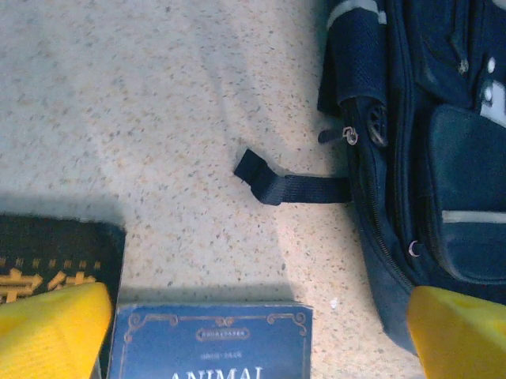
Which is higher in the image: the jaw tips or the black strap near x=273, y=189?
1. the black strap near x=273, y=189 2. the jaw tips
1. the black strap near x=273, y=189
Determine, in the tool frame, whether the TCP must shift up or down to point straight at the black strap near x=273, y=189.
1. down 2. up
1. down
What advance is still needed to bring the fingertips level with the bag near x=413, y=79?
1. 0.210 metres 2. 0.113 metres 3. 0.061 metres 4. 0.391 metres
1. 0.210 metres
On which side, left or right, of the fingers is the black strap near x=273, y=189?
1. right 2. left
1. right
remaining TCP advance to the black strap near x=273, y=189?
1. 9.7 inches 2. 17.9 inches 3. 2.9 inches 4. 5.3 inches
4. 5.3 inches
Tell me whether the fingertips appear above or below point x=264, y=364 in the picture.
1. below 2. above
2. above
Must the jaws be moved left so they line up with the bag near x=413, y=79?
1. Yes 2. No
2. No
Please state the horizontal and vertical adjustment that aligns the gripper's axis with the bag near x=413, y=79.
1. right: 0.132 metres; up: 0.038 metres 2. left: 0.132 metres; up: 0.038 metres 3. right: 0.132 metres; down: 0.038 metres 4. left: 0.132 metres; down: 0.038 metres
1. right: 0.132 metres; up: 0.038 metres
